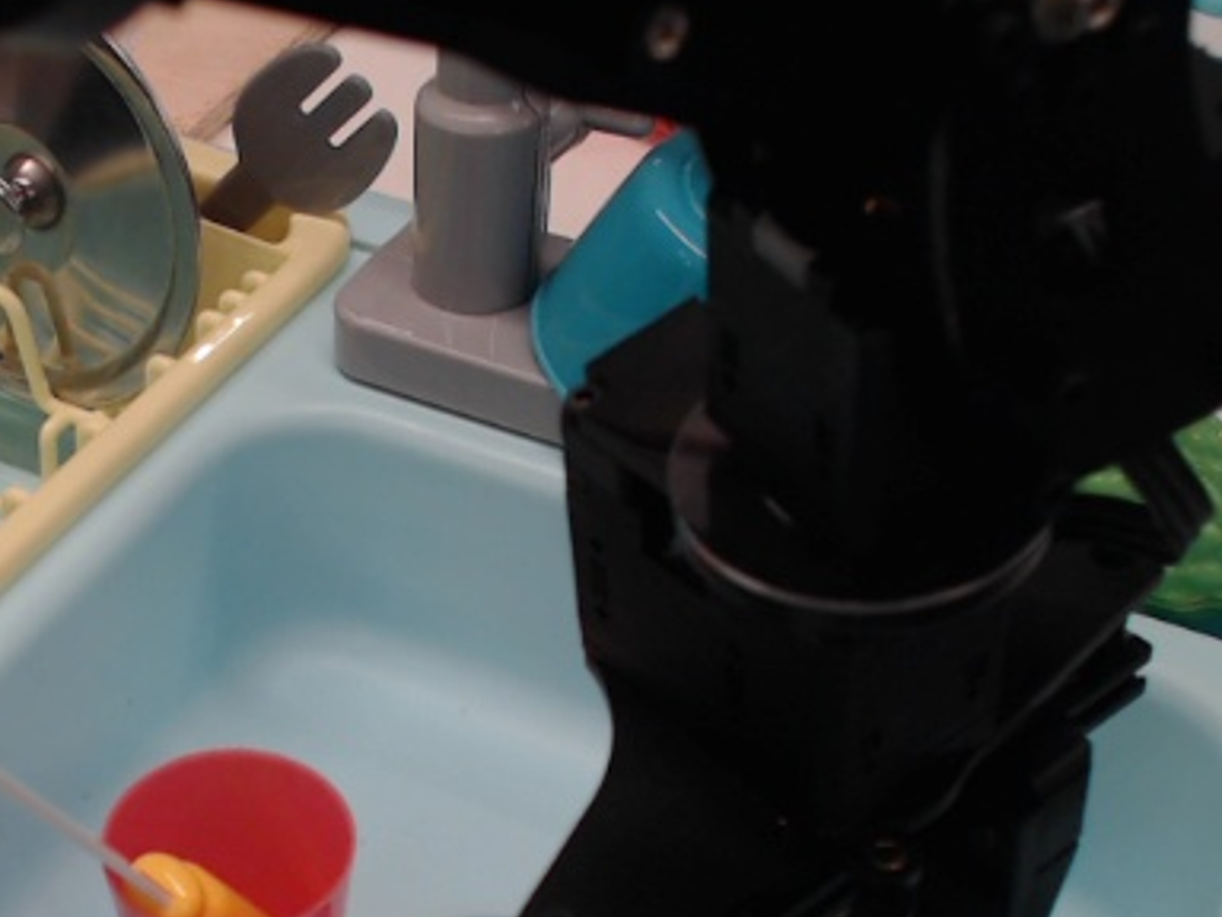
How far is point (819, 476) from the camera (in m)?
0.19
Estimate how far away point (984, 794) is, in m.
0.25
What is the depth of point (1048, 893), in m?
0.27
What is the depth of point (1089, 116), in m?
0.15
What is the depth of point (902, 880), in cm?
28.4
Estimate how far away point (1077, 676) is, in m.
0.26
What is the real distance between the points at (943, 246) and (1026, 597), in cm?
10.3
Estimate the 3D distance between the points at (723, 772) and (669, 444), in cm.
4.5
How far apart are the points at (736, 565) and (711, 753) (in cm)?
4.7
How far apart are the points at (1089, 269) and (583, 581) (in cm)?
8.6
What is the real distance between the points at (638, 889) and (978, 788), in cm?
5.6
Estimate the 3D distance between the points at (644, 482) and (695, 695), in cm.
3.1
